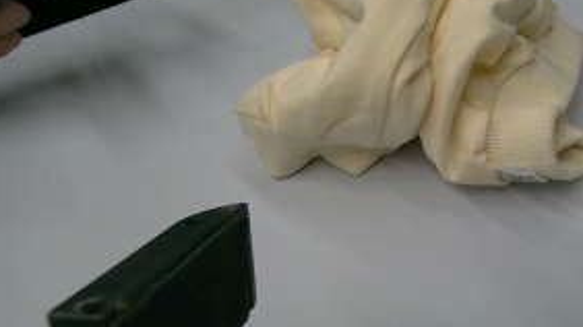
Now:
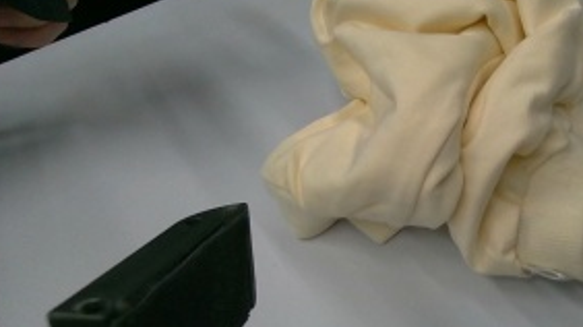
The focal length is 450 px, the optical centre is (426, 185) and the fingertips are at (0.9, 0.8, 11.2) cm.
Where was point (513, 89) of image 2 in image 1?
out of view
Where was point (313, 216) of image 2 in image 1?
[287, 143]
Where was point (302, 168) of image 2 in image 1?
[276, 93]
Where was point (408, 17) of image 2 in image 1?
out of view
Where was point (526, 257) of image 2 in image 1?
[497, 159]
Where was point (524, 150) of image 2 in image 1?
[489, 55]
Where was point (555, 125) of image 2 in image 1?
[518, 38]
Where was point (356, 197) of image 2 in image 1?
[329, 107]
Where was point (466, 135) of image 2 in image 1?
[433, 44]
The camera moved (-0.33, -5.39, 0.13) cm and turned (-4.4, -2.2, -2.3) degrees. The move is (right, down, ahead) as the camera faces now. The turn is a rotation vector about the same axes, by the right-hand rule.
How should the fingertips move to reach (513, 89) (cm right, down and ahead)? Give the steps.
Same point in image 1: out of view, so can't triangulate
Estimated depth: about 17.9 cm
Right of the camera = (x - centre x) * depth / focal length = (513 - 426) * 17.9 / 450 = 3.5 cm
Down from the camera = (y - centre y) * depth / focal length = (89 - 185) * 17.9 / 450 = -3.8 cm
Offset = (right, down, depth) - fingertips = (3.5, -3.8, 17.9) - (0.9, 0.8, 11.2) = (2.6, -4.6, 6.7) cm
Is that point where the fingertips would close? no
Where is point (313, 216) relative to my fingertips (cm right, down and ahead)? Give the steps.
Same point in image 1: (287, 143)
Lens distortion: small
Corrected for the turn = (287, 143) rotated by (4.4, 2.2, 2.3) degrees = (307, 103)
Parallax in y = 103 - 216 = -113 px
Pixels from centre = 103 - 185 = -82 px
Depth = (focal length * move down - pixels from centre * move ahead) / parallax = (450 * (-5.39) - (-82) * 0.13) / (-113) = (-2425.5 - (-10.66)) / (-113) = -2414.84 / (-113) = 21.4 cm
Right of the camera = (x - centre x) * depth / focal length = (313 - 426) * 21.4 / 450 = -5.4 cm
Down from the camera = (y - centre y) * depth / focal length = (216 - 185) * 21.4 / 450 = 1.5 cm
Offset = (right, down, depth) - fingertips = (-5.4, 1.5, 21.4) - (0.9, 0.8, 11.2) = (-6.3, 0.7, 10.2) cm
Is that point where the fingertips would close? no
